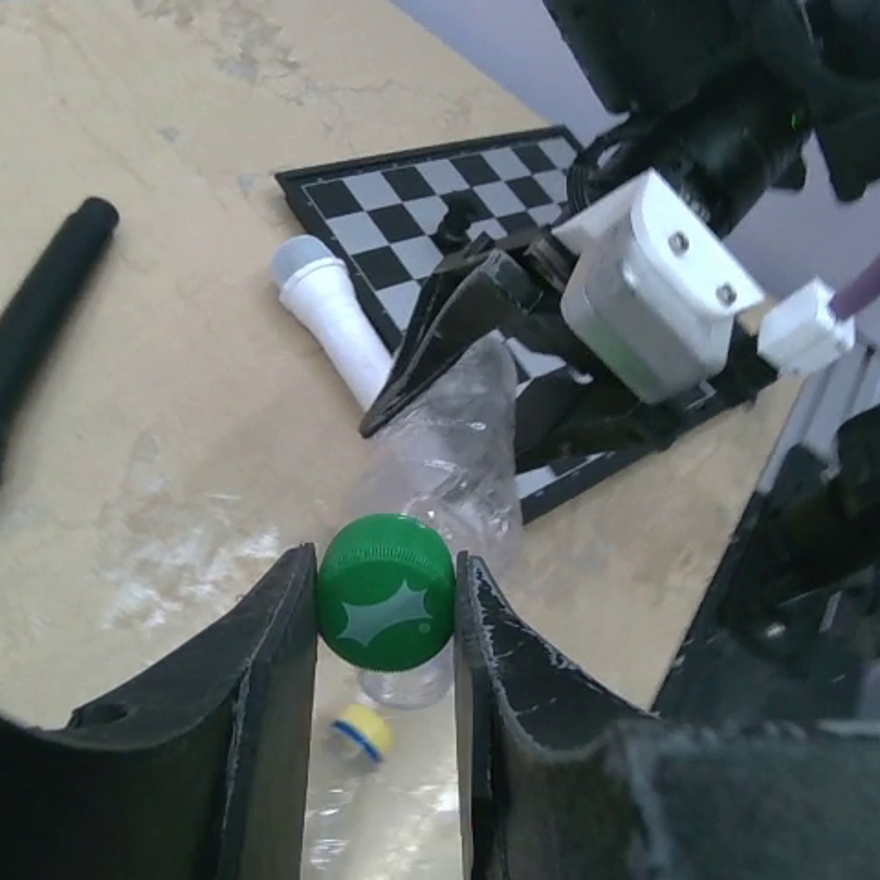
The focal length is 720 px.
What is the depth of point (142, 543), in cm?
38.7
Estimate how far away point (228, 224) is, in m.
0.518
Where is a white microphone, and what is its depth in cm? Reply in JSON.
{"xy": [312, 279], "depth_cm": 46.2}
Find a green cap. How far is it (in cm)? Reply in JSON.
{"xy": [385, 585], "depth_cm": 13.4}
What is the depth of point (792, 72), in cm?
23.3
